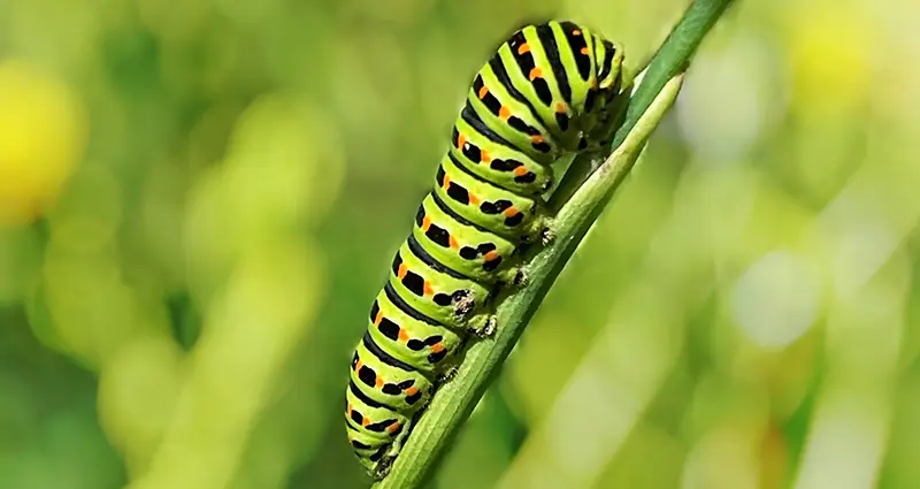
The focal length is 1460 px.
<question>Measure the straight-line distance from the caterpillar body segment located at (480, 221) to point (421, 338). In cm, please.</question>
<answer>1.0cm.</answer>
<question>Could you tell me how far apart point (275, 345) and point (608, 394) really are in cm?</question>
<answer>3.2cm.</answer>
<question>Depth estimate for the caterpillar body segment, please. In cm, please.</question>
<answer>10.9cm.</answer>
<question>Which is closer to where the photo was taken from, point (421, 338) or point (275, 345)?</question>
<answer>Point (421, 338).</answer>
